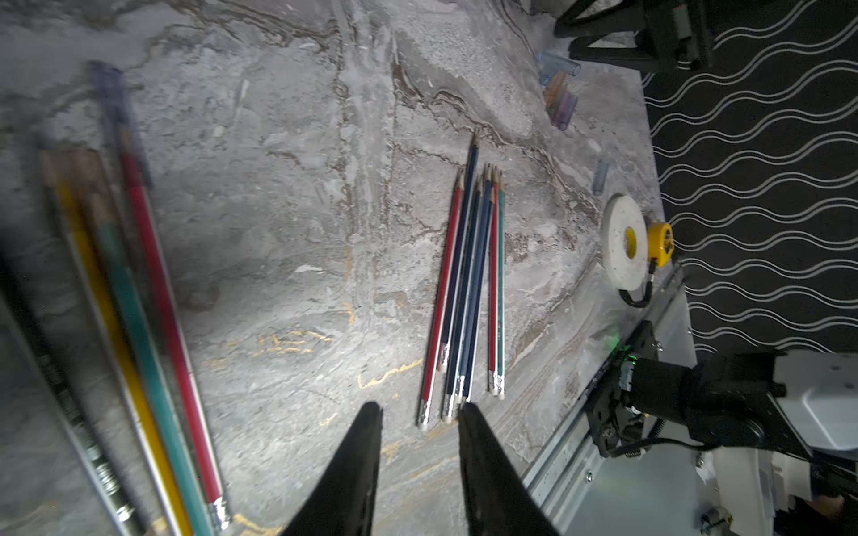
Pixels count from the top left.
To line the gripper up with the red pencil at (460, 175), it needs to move 3.1cm to the right.
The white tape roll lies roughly 41.7cm from the fingertips.
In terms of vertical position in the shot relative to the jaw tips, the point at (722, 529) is further down.
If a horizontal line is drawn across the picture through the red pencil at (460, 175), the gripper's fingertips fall below it.
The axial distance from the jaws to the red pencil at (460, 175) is 18.2cm.
